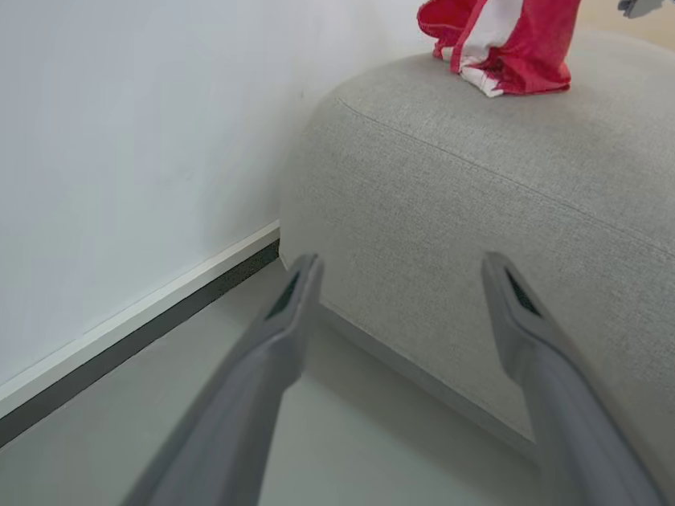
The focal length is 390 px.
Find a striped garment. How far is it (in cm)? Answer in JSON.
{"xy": [512, 24], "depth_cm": 35.6}
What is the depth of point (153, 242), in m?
0.426
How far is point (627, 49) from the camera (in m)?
0.585
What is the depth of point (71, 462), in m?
0.367
